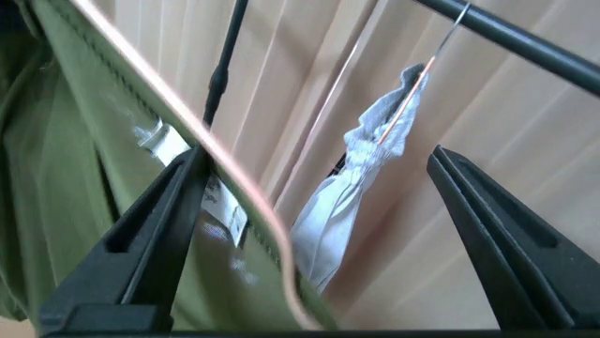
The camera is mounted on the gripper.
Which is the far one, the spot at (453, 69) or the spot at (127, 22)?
The spot at (127, 22).

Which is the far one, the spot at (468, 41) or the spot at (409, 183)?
The spot at (409, 183).

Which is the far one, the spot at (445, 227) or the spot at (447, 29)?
The spot at (445, 227).

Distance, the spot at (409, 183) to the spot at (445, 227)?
0.12 metres.

